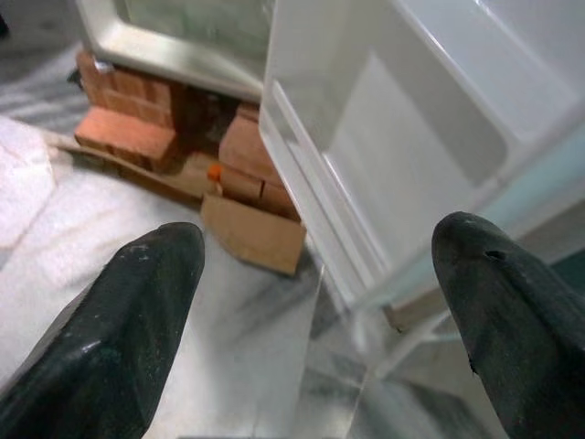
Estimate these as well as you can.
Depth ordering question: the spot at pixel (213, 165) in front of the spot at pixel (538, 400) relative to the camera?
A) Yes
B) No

B

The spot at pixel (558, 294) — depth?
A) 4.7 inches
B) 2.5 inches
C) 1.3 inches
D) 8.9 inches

B

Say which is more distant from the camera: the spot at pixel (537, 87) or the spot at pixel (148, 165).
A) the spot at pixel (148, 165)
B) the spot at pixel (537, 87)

A

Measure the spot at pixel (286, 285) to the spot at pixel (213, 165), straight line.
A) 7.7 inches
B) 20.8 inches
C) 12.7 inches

C

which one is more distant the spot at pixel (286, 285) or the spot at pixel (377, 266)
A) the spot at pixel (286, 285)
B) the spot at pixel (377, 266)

A

